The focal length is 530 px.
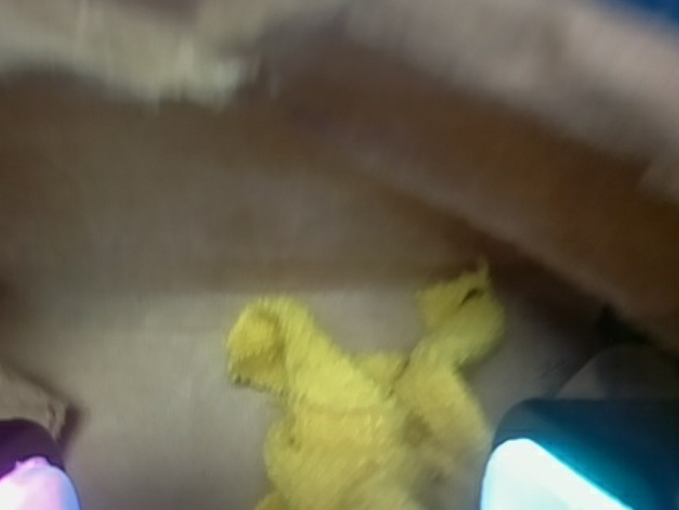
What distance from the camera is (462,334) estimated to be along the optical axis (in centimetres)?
13.9

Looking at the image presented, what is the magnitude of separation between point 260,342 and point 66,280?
58mm

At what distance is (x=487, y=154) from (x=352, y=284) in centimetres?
6.2

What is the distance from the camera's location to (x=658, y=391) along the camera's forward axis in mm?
140

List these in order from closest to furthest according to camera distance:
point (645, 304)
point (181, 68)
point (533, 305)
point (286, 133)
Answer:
point (181, 68) < point (645, 304) < point (286, 133) < point (533, 305)

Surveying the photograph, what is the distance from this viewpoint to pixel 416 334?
14.7 centimetres

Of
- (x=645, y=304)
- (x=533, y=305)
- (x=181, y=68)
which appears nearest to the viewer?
(x=181, y=68)

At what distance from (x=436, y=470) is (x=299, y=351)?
32 mm

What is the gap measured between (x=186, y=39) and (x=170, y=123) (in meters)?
0.042

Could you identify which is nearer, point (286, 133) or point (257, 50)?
point (257, 50)

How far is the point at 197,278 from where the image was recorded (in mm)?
141

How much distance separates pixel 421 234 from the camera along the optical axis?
0.469ft

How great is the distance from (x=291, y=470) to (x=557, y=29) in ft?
0.252

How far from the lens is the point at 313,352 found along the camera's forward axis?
0.324 feet

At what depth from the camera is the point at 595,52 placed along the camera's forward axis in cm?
5.6

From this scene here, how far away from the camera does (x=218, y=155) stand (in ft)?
0.395

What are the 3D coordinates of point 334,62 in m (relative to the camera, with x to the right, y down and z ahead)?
(0.000, -0.026, 0.073)

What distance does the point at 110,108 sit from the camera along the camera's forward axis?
101 mm

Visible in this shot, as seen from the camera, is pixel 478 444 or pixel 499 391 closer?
pixel 478 444

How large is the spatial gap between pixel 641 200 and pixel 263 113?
7.0cm

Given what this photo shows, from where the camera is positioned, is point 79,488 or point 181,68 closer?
point 181,68

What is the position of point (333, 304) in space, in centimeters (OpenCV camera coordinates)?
(-0.2, 1.3, 14.6)

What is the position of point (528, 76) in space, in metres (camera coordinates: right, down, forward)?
(0.020, -0.019, 0.059)
